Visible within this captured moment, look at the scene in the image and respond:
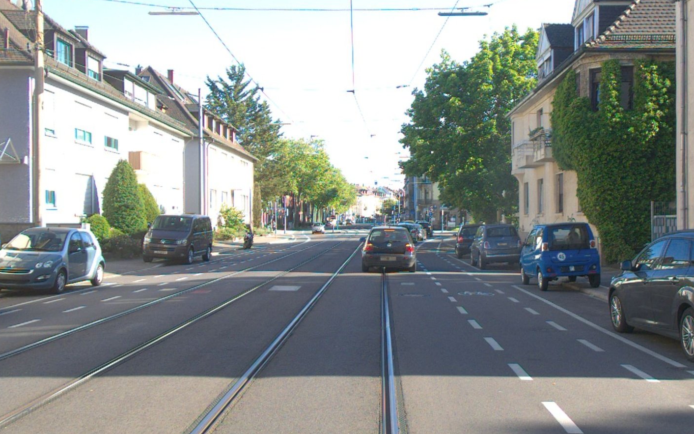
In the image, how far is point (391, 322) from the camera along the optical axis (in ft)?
40.7

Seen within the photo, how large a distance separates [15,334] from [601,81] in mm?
20020

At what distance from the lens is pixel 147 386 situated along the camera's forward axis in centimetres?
767

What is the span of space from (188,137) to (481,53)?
68.8 ft

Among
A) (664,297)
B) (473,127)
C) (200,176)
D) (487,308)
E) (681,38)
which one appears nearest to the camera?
(664,297)

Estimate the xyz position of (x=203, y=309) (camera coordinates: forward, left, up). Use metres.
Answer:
(14.52, 2.58, -1.60)

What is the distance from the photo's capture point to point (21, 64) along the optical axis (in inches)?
1185

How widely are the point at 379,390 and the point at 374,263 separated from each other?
16764 mm

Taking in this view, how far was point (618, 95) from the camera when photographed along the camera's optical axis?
2537 cm

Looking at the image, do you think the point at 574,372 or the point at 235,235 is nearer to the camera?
the point at 574,372

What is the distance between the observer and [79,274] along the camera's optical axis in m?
20.4

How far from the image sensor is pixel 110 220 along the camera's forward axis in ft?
118

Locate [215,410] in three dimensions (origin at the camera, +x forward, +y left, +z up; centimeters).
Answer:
(676, 110, -155)

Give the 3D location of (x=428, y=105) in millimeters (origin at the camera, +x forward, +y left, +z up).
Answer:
(47230, -4890, 6325)

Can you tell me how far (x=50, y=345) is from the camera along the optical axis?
10.5 meters

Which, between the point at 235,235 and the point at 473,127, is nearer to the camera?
the point at 473,127

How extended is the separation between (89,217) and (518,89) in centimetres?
2277

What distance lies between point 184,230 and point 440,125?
843 inches

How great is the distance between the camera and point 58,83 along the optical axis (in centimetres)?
3313

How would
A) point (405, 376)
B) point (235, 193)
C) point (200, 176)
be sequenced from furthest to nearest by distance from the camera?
point (235, 193) > point (200, 176) > point (405, 376)

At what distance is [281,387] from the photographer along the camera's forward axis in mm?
7603

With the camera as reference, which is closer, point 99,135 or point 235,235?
point 99,135

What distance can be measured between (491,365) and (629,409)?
2203 mm
